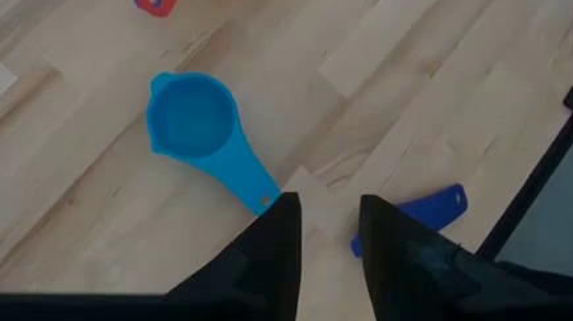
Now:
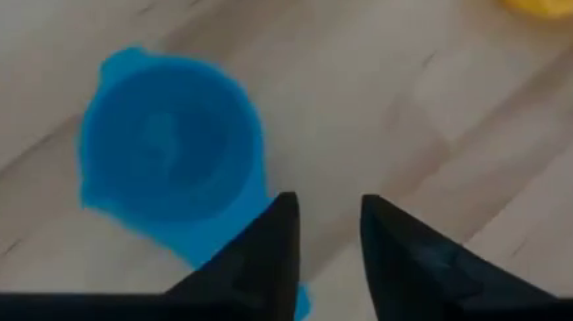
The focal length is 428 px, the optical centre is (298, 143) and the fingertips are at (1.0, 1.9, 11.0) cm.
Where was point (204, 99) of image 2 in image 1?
[204, 92]
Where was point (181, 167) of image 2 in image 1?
[198, 130]
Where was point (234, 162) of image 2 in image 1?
[225, 124]
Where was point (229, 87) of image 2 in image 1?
[217, 85]
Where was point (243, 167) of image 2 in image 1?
[229, 126]
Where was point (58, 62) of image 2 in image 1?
[124, 89]
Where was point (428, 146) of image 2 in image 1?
[335, 102]
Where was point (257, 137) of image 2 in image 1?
[234, 109]
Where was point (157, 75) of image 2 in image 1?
[179, 84]
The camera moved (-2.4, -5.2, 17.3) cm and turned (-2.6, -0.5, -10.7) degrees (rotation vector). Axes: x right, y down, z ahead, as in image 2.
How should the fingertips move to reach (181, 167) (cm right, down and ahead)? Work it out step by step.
Same point in image 1: (198, 130)
Lens distortion: small
Corrected for the turn = (198, 130) rotated by (2.6, 0.5, 10.7) degrees = (208, 93)
Shift in y = 93 - 167 = -74 px
Pixels from centre = 93 - 143 = -50 px
Depth = (focal length * move down - pixels from centre * move ahead) / shift = (428 * (-5.2) - (-50) * 17.3) / (-74) = (-2225.6 - (-865)) / (-74) = -1360.6 / (-74) = 18.4 cm
Right of the camera = (x - centre x) * depth / focal length = (181 - 298) * 18.4 / 428 = -5.0 cm
Down from the camera = (y - centre y) * depth / focal length = (167 - 143) * 18.4 / 428 = 1.0 cm
Offset = (right, down, depth) - fingertips = (-5.0, 1.0, 18.4) - (1.0, 1.9, 11.0) = (-6.0, -0.9, 7.4) cm
Is that point where the fingertips would close? no
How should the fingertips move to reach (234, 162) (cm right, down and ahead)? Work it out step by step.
Same point in image 1: (225, 124)
Lens distortion: small
Corrected for the turn = (225, 124) rotated by (2.6, 0.5, 10.7) degrees = (235, 92)
Shift in y = 92 - 162 = -70 px
Pixels from centre = 92 - 143 = -51 px
Depth = (focal length * move down - pixels from centre * move ahead) / shift = (428 * (-5.2) - (-51) * 17.3) / (-70) = (-2225.6 - (-882.3)) / (-70) = -1343.3 / (-70) = 19.2 cm
Right of the camera = (x - centre x) * depth / focal length = (234 - 298) * 19.2 / 428 = -2.9 cm
Down from the camera = (y - centre y) * depth / focal length = (162 - 143) * 19.2 / 428 = 0.9 cm
Offset = (right, down, depth) - fingertips = (-2.9, 0.9, 19.2) - (1.0, 1.9, 11.0) = (-3.9, -1.0, 8.2) cm
Is that point where the fingertips would close? no
